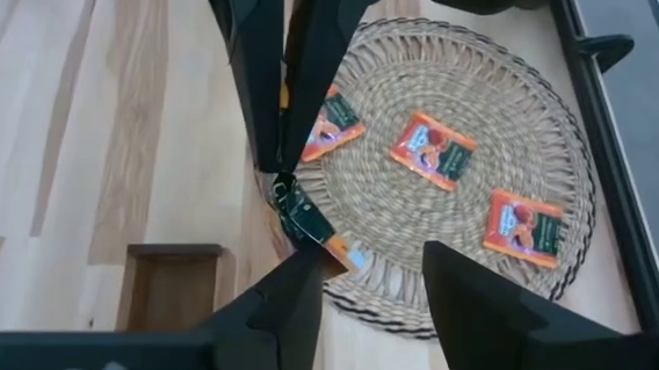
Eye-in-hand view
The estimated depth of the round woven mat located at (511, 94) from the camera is 45.1 cm.
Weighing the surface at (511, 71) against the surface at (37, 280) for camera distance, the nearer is the surface at (37, 280).
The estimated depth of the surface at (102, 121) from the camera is 38.5 cm.
